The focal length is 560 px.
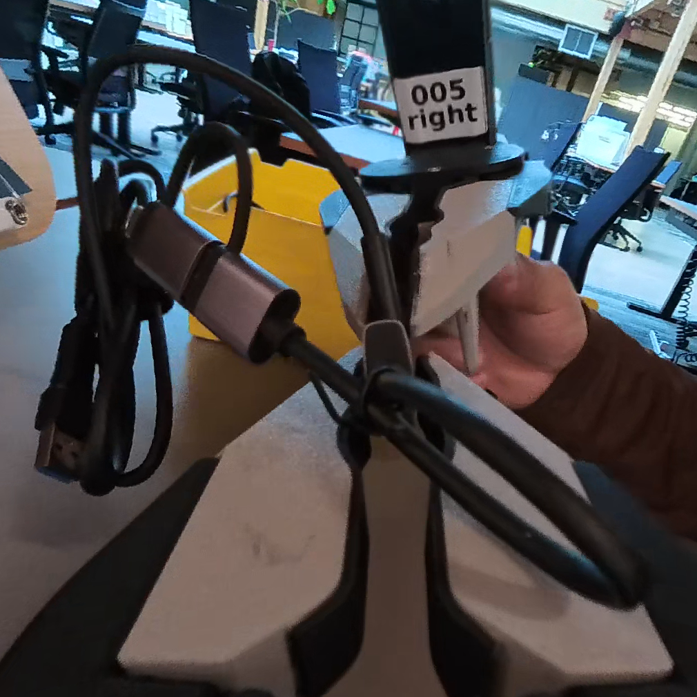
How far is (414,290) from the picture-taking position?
0.151 metres

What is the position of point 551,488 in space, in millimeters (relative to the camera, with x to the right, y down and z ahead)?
(28, 19, 70)

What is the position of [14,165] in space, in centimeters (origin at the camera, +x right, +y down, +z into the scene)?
(-17.6, -9.5, 33.1)

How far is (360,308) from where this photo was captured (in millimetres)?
154

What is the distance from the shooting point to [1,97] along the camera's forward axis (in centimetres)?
33.9

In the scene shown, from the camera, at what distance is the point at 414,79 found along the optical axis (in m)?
0.255

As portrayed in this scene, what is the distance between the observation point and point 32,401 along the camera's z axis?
0.311 meters

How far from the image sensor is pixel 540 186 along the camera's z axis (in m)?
0.200

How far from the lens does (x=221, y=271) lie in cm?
11.8

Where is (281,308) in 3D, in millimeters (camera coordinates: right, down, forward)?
(-12, -7, 114)

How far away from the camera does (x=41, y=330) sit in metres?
0.380

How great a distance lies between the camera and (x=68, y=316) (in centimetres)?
40.4
